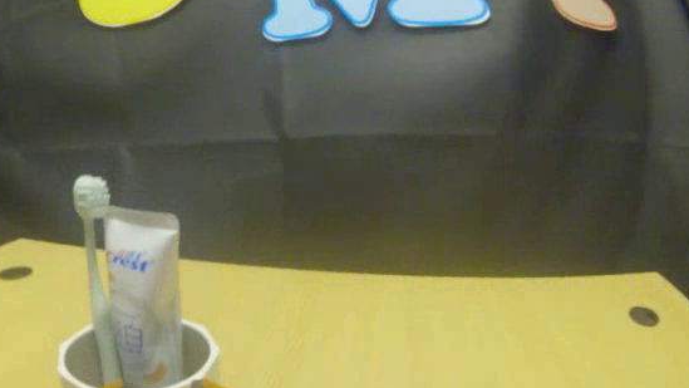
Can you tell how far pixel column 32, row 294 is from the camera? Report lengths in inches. The depth is 14.0 in.
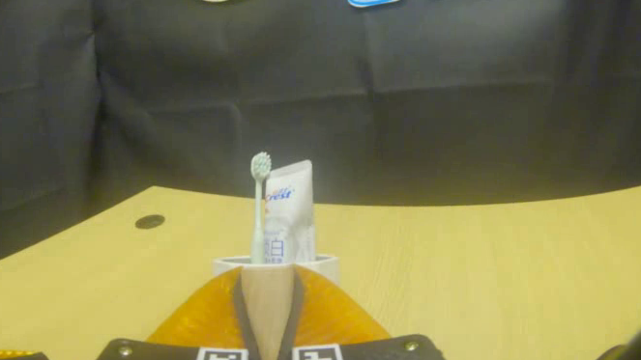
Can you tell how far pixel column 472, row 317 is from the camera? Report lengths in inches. The depth is 9.8 in.
